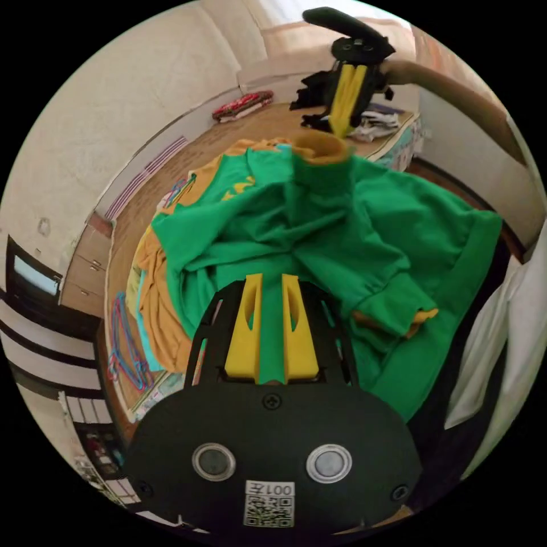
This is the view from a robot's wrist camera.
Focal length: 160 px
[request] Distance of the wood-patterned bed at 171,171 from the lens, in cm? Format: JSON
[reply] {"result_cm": 93.6}
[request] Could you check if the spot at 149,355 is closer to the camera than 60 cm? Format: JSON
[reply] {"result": true}
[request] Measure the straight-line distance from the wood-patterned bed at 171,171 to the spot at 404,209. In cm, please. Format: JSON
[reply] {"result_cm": 146.7}
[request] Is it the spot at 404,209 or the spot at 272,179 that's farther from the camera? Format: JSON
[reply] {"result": "spot at 272,179"}
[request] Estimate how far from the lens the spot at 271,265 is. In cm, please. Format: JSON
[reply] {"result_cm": 22.9}
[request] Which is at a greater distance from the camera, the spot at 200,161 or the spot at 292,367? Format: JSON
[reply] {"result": "spot at 200,161"}
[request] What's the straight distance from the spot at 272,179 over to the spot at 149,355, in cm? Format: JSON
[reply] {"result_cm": 46.3}
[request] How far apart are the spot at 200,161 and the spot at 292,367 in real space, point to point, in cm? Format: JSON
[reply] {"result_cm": 110.6}
